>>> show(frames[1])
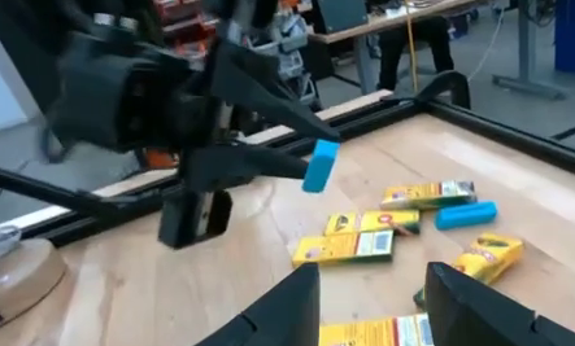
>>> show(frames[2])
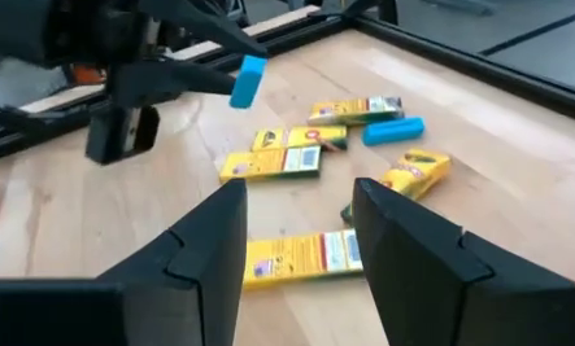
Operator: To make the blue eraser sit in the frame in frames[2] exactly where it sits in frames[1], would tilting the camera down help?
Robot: no
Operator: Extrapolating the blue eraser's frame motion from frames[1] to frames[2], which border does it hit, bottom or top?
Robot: top
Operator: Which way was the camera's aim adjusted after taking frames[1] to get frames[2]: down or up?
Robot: down
